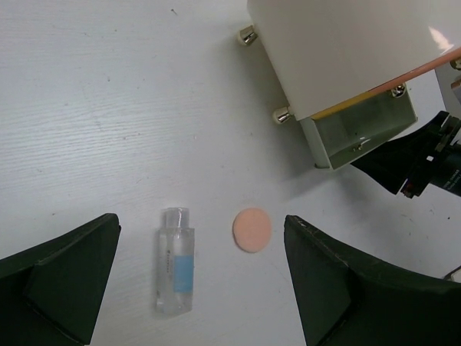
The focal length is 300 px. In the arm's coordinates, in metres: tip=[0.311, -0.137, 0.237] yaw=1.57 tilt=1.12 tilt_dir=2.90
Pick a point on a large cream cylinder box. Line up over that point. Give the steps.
Large cream cylinder box: pixel (339, 46)
Going straight down, the gripper lands at: (123, 232)
Error right in the image ≈ 0.170 m
Error up in the image ≈ 0.179 m
Image right, in the arm's axes = (cos(yaw), sin(yaw)) = (cos(1.57), sin(1.57)) = (0.001, 1.000)
Image up, in the arm's axes = (-sin(yaw), cos(yaw)) = (-1.000, 0.001)
Move = error right * image right + error up * image up = 0.170 * (0.001, 1.000) + 0.179 * (-1.000, 0.001) = (-0.179, 0.170) m
New position = tip + move = (0.311, -0.137) + (-0.179, 0.170) = (0.132, 0.033) m
Distance to move = sqrt((-0.179)^2 + 0.170^2) = 0.247 m
Already lined up (within 0.02 m)? 0.247 >= 0.02, so no
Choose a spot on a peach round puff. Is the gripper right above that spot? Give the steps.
Peach round puff: pixel (251, 230)
Going straight down, the gripper lands at: (123, 232)
Error right in the image ≈ 0.171 m
Error up in the image ≈ 0.005 m
Image right, in the arm's axes = (cos(yaw), sin(yaw)) = (cos(1.57), sin(1.57)) = (0.001, 1.000)
Image up, in the arm's axes = (-sin(yaw), cos(yaw)) = (-1.000, 0.001)
Move = error right * image right + error up * image up = 0.171 * (0.001, 1.000) + 0.005 * (-1.000, 0.001) = (-0.005, 0.171) m
New position = tip + move = (0.311, -0.137) + (-0.005, 0.171) = (0.306, 0.034) m
Distance to move = sqrt((-0.005)^2 + 0.171^2) = 0.171 m
Lined up (within 0.02 m)? 0.171 >= 0.02, so no
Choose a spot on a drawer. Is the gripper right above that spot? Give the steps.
Drawer: pixel (359, 131)
Going straight down, the gripper lands at: (123, 232)
Error right in the image ≈ 0.370 m
Error up in the image ≈ 0.170 m
Image right, in the arm's axes = (cos(yaw), sin(yaw)) = (cos(1.57), sin(1.57)) = (0.001, 1.000)
Image up, in the arm's axes = (-sin(yaw), cos(yaw)) = (-1.000, 0.001)
Move = error right * image right + error up * image up = 0.370 * (0.001, 1.000) + 0.170 * (-1.000, 0.001) = (-0.170, 0.370) m
New position = tip + move = (0.311, -0.137) + (-0.170, 0.370) = (0.141, 0.233) m
Distance to move = sqrt((-0.170)^2 + 0.370^2) = 0.407 m
Lined up (within 0.02 m)? 0.407 >= 0.02, so no
